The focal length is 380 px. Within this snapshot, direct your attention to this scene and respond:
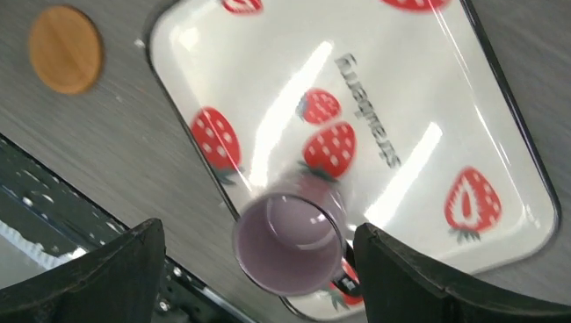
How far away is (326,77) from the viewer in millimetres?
350

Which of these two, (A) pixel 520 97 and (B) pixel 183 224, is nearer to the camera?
(A) pixel 520 97

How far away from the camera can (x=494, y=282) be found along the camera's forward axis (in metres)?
0.36

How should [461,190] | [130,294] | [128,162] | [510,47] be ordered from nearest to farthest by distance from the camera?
[130,294] → [510,47] → [461,190] → [128,162]

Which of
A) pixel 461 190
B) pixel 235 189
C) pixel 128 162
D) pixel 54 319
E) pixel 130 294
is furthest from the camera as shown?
pixel 128 162

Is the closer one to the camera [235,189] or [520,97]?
[520,97]

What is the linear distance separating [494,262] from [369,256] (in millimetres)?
284

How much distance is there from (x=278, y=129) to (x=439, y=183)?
0.514ft

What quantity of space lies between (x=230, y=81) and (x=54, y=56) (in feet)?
0.66

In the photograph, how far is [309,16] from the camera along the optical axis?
34.1 centimetres

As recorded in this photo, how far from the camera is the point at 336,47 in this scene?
34.3 cm

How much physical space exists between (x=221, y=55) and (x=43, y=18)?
20.1cm

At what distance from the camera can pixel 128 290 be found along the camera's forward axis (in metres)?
0.11

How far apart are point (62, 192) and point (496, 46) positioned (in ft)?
1.56

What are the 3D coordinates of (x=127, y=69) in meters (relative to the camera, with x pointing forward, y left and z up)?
(0.392, 0.164, 0.095)

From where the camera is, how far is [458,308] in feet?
0.23

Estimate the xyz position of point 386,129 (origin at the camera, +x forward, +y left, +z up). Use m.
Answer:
(0.349, -0.091, 0.028)

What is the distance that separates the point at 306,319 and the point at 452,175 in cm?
21.6

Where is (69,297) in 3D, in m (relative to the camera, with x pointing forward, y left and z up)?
(0.074, 0.045, -0.028)

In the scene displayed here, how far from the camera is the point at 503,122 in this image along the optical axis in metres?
0.33

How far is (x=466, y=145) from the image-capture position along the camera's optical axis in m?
0.34

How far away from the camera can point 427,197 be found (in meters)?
0.35

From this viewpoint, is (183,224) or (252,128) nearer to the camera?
(252,128)
